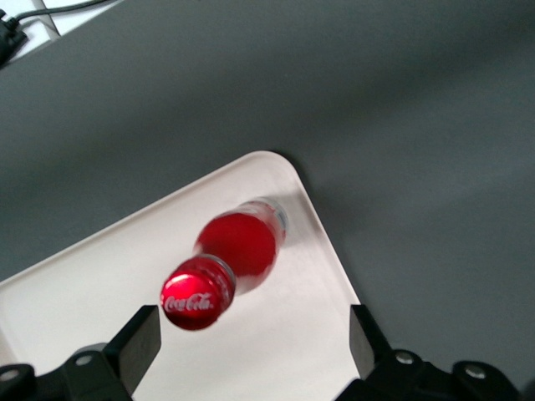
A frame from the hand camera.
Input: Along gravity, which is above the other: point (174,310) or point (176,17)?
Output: Point (174,310)
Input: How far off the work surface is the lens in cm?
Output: 29.9 cm
